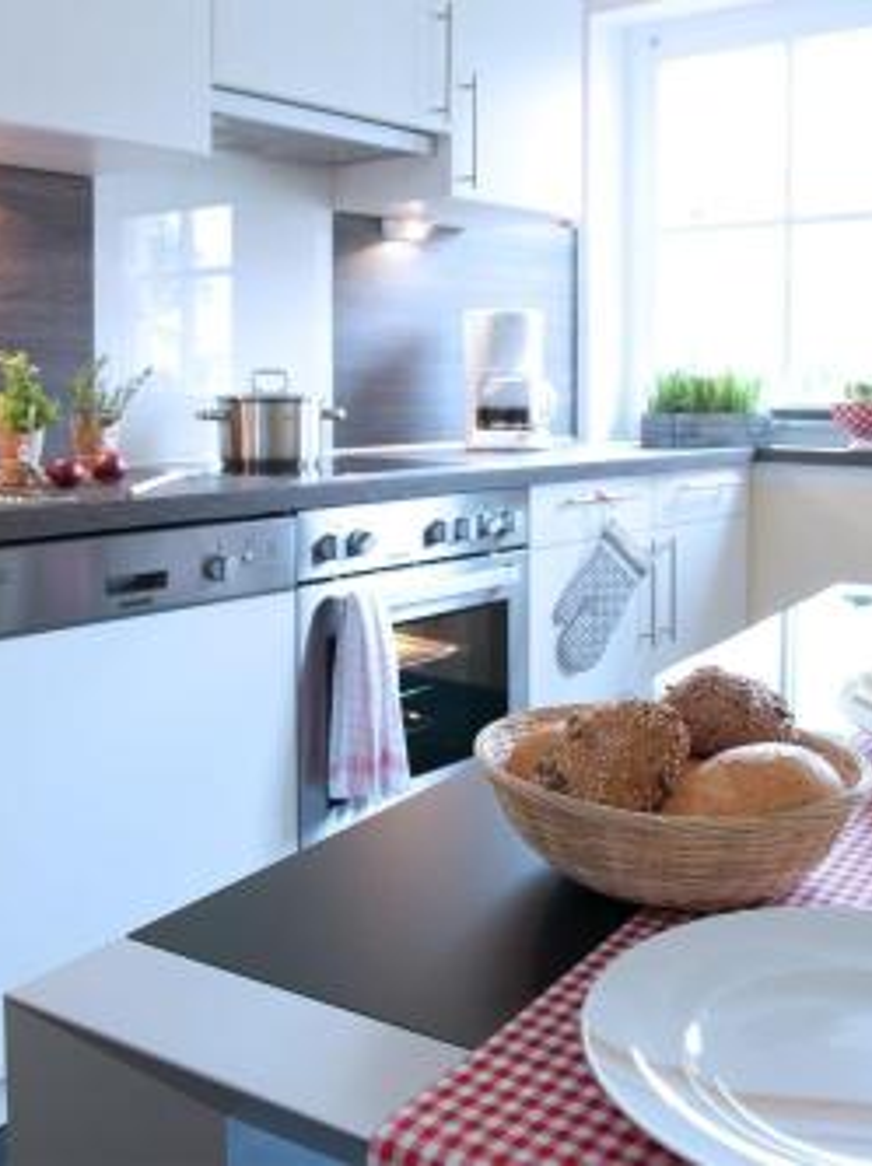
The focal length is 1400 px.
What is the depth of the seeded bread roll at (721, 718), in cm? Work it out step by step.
Opposite edges: (681, 720), (782, 697)
True span ≈ 6.7 cm
Span in the image = sqrt((782 - 681)^2 + (720 - 697)^2) = 104 px
Distance = focal length * true span / span in the image = 1400 * 6.7 / 104 = 90.2 cm
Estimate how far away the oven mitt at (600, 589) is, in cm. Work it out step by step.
Opposite edges: (630, 540), (559, 668)
True span ≈ 33.4 cm
Span in the image = sqrt((630 - 559)^2 + (668 - 540)^2) = 146 px
Distance = focal length * true span / span in the image = 1400 * 33.4 / 146 = 320.3 cm
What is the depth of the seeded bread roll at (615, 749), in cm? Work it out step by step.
Opposite edges: (545, 757), (689, 757)
True span ≈ 8.4 cm
Span in the image = 689 - 545 = 144 px
Distance = focal length * true span / span in the image = 1400 * 8.4 / 144 = 81.7 cm
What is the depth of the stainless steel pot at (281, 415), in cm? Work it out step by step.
Opposite edges: (196, 413), (346, 413)
True span ≈ 28.8 cm
Span in the image = 346 - 196 = 150 px
Distance = focal length * true span / span in the image = 1400 * 28.8 / 150 = 268.8 cm
